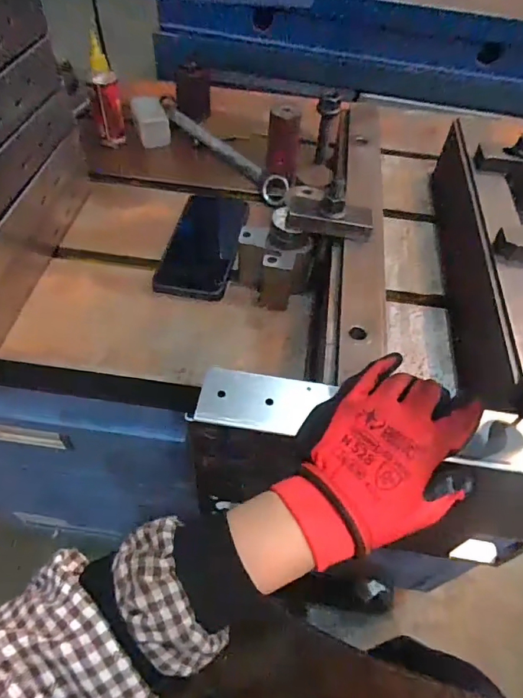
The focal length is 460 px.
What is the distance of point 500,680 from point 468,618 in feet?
0.401

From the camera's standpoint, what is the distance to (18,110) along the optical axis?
1.399ft

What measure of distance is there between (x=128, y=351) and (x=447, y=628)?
99.7 cm

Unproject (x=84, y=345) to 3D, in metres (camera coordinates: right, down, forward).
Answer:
(-0.172, -0.003, 0.448)

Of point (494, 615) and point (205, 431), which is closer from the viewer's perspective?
point (205, 431)

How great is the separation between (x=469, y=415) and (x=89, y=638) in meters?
0.259

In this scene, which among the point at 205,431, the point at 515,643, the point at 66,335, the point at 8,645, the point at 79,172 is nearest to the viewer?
the point at 8,645

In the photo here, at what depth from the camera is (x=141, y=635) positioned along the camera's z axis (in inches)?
9.52

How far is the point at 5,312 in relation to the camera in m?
0.449

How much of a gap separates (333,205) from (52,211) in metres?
0.312

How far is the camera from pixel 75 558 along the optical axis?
0.287 m

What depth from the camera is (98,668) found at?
229 millimetres

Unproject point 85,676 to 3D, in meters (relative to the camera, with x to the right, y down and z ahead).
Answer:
(-0.088, 0.164, 0.229)

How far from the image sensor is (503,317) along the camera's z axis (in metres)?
0.402

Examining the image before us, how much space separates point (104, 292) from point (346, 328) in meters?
0.269

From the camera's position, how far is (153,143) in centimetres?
67.5

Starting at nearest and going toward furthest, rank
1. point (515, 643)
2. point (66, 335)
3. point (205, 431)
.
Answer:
point (205, 431)
point (66, 335)
point (515, 643)

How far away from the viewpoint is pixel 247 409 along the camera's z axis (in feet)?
1.074

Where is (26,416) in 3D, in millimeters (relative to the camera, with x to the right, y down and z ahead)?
(-268, 77, 526)

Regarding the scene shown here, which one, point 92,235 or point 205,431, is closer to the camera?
point 205,431

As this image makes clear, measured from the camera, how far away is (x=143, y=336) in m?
0.469

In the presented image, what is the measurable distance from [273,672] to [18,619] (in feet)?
1.121

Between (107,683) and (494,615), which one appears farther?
(494,615)
